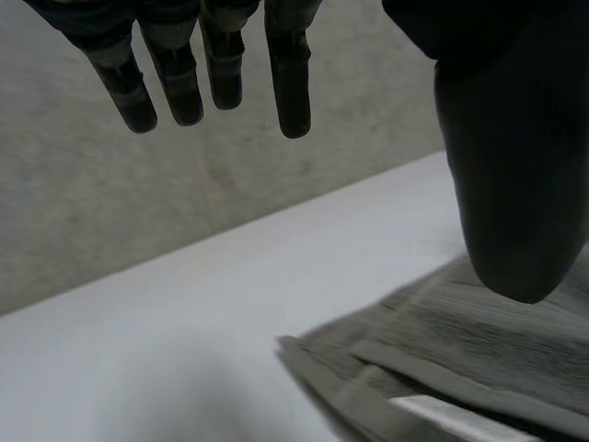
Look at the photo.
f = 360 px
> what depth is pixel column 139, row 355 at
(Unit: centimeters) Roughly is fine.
The depth is 37cm.
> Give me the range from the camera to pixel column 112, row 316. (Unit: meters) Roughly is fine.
It's roughly 0.46m from the lens.
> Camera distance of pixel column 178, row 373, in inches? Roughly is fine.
I'd say 13in.
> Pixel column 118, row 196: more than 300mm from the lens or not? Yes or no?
Yes
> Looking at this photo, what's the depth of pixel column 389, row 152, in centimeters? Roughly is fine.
Pixel column 389, row 152 sits about 86cm away.
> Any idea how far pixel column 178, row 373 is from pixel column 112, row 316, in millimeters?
They're about 184mm apart.
